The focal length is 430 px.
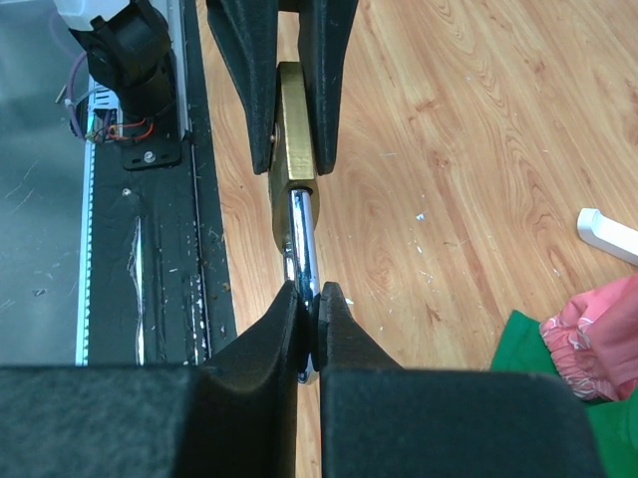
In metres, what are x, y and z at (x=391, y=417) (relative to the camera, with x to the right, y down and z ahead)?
(0.005, 0.013, 0.031)

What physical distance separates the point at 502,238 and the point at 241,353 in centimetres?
45.4

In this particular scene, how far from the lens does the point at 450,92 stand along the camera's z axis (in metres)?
0.572

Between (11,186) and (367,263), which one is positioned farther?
(11,186)

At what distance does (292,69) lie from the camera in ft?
0.505

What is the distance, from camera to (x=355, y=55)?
605 mm

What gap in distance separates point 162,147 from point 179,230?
0.117 metres

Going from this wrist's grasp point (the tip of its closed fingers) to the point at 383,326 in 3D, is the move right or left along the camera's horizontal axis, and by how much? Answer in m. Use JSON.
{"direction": "right", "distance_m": 0.068}

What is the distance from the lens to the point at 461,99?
566 millimetres

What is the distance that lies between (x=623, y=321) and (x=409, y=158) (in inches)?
11.55

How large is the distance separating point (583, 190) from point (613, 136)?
0.332 feet

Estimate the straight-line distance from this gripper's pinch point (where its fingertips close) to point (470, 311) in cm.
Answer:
34.1

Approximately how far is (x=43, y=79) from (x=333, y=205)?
447 mm

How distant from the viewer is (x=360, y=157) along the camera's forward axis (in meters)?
0.530

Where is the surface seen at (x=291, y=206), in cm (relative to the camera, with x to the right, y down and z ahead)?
(-0.9, -1.0, 13.7)

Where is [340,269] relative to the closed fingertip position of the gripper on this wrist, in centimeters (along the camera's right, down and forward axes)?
(2.5, 1.4, 31.9)

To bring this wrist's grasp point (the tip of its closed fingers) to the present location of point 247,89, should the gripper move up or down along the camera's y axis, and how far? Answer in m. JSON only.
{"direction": "up", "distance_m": 0.077}

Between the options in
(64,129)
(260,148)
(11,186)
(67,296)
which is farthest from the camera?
(64,129)

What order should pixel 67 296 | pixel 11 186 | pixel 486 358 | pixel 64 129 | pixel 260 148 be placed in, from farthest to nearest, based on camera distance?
pixel 64 129 → pixel 11 186 → pixel 67 296 → pixel 486 358 → pixel 260 148

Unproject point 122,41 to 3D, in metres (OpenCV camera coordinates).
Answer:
(-0.199, -0.201, 0.437)

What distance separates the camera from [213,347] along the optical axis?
44.0 cm

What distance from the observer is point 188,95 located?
1.913ft

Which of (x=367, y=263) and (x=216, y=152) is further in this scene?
(x=216, y=152)

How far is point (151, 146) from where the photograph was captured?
1.757 ft

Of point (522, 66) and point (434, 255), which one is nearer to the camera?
point (434, 255)

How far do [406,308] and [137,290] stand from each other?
28.6cm

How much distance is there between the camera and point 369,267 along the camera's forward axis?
0.468m
